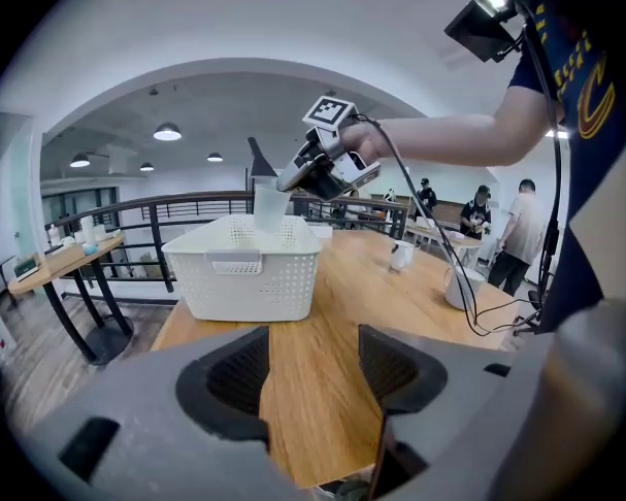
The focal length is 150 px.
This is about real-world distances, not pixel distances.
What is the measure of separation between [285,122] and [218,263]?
5242 millimetres

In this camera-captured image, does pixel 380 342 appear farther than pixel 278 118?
No

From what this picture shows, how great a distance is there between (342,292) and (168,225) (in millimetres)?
1501

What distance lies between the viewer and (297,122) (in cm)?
376.9

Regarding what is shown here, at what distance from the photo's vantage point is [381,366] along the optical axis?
65mm

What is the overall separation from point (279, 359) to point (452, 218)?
5.277m

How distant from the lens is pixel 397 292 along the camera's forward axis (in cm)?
37.7

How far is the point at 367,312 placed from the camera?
303mm

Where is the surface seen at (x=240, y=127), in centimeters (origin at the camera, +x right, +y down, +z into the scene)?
(-219.1, -375.4, 375.8)

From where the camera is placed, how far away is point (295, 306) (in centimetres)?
24.9

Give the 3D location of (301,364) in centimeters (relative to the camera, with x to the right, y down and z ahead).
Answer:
(-1.6, 16.3, 19.2)

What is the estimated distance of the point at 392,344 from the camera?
2.38 inches

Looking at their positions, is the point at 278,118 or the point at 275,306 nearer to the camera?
the point at 275,306

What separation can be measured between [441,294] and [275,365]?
0.459m

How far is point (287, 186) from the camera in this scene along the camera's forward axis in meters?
0.271

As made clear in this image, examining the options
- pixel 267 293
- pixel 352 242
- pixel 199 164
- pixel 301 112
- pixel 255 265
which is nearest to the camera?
pixel 255 265

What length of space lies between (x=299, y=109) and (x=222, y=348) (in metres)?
4.847

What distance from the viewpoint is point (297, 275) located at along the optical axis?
223 millimetres

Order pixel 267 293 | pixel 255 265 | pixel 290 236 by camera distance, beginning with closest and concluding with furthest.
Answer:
pixel 255 265 → pixel 267 293 → pixel 290 236

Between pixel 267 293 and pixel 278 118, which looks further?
pixel 278 118

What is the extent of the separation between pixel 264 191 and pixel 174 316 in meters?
0.290

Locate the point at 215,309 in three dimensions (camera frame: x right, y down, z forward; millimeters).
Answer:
(-163, 99, 226)

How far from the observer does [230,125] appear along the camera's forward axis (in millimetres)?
3557
